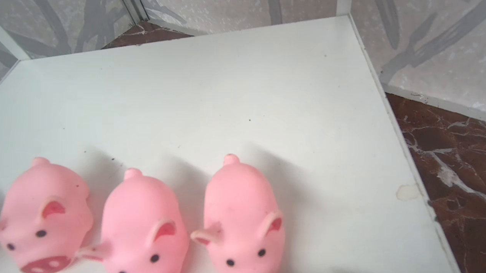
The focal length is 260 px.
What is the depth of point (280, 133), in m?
0.149
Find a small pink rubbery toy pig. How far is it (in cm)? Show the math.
Position in the image: (243, 235)
Opposite edges: (204, 213), (284, 239)
Size in pixels = sqrt((284 - 204)**2 + (239 - 213)**2) = 84 px
True size ~ 3.2 cm
Distance = focal length * true size / size in pixels = 260 * 3.2 / 84 = 9.9 cm
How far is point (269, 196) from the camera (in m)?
0.102
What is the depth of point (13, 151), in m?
0.165
